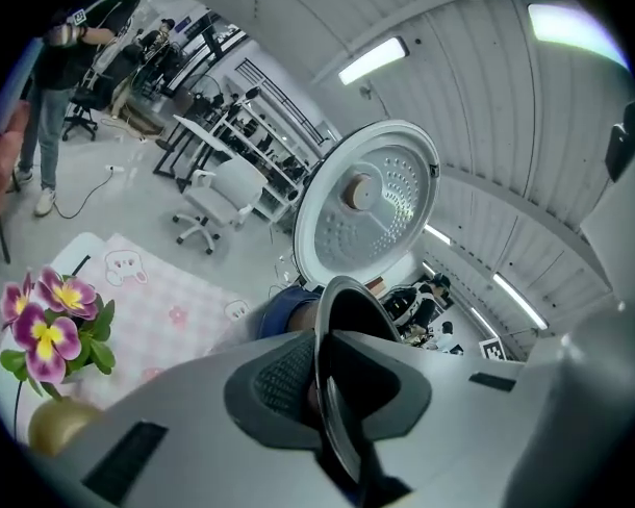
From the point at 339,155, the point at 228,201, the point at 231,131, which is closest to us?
the point at 339,155

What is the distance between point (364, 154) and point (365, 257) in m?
0.179

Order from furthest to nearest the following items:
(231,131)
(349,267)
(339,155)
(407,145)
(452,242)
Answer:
1. (452,242)
2. (231,131)
3. (349,267)
4. (407,145)
5. (339,155)

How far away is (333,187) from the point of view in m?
0.158

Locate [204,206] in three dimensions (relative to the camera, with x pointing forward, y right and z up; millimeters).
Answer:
(1143, -952, 400)

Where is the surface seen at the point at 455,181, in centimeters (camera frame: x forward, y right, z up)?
(162.1, 186.8, 99.0)

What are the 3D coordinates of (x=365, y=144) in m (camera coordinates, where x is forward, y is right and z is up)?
(0.130, 0.046, 0.106)

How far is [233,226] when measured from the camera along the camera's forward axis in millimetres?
2108

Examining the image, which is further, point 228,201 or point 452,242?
point 452,242

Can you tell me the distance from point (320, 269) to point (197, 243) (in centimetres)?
164.5

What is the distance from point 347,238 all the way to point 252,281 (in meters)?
1.672

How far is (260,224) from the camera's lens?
2.945 metres

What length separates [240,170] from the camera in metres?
1.451

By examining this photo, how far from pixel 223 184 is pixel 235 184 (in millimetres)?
134

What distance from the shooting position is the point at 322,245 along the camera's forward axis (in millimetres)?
206

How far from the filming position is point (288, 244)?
340.1 cm

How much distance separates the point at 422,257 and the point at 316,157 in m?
4.012

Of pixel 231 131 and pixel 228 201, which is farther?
pixel 231 131

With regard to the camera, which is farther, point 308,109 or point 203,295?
point 308,109

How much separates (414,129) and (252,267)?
1968 millimetres

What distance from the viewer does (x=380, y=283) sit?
14.469 feet

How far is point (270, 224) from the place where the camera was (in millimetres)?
3241

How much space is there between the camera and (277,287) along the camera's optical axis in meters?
1.971
